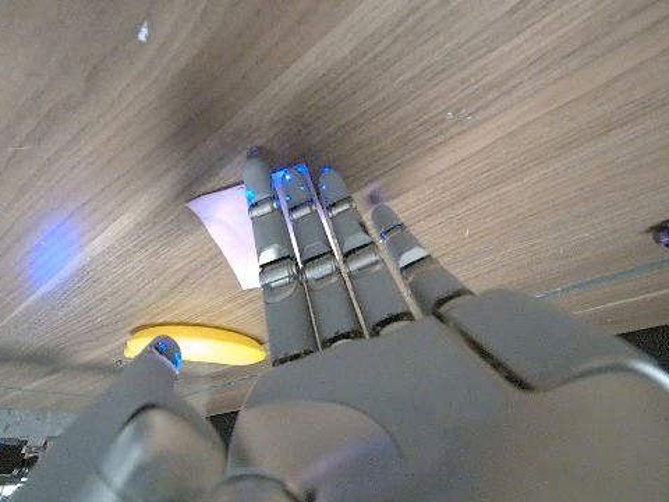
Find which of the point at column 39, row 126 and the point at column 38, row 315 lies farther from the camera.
The farther one is the point at column 38, row 315.

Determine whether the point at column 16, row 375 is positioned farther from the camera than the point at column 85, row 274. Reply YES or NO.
YES

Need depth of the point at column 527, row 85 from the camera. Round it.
Roughly 16 cm from the viewpoint.

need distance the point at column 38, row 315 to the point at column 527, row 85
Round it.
42 cm

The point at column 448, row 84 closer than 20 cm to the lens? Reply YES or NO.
YES

